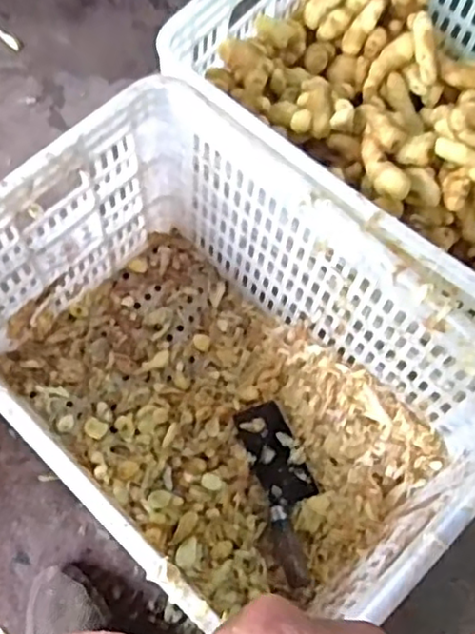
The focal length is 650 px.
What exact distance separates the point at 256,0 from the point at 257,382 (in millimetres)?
481

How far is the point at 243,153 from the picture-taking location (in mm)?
692

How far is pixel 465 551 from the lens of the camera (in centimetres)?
79.4

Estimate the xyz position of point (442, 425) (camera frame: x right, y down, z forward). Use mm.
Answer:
(236, 127, 749)

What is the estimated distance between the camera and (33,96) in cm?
104.0

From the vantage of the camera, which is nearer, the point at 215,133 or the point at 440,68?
the point at 215,133

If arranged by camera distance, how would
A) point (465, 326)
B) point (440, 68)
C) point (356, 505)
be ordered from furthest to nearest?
1. point (440, 68)
2. point (356, 505)
3. point (465, 326)

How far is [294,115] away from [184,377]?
34.6cm

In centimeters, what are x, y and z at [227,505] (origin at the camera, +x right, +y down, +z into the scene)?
(-1.3, 23.0, 77.4)

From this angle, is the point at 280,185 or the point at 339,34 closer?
the point at 280,185

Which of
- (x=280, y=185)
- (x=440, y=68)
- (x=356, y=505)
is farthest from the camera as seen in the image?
(x=440, y=68)

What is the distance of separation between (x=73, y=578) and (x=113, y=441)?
6.83 inches

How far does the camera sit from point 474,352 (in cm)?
60.6

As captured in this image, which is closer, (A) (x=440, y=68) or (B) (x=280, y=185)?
(B) (x=280, y=185)

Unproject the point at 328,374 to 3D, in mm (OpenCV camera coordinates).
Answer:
(113, 73, 809)

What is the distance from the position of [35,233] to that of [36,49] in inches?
20.41

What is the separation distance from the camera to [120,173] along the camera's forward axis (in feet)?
2.506

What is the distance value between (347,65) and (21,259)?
49.3cm

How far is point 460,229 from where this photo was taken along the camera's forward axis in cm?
78.1

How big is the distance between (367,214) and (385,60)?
31.1 cm

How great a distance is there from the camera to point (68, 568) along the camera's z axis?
72.5 centimetres

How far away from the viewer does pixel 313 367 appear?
2.698 ft

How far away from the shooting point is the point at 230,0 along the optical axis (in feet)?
2.555
